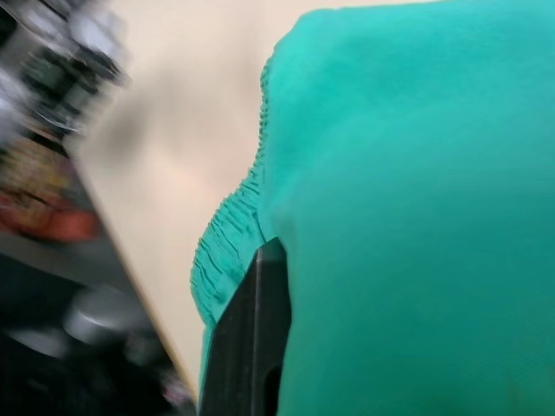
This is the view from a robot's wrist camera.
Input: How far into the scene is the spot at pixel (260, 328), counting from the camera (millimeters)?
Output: 64
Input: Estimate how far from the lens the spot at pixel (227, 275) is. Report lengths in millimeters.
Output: 116
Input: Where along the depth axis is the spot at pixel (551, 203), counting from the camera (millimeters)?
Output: 76
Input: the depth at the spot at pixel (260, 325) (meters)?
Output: 0.064
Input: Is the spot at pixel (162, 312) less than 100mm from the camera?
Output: No
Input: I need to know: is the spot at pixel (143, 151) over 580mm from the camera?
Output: No
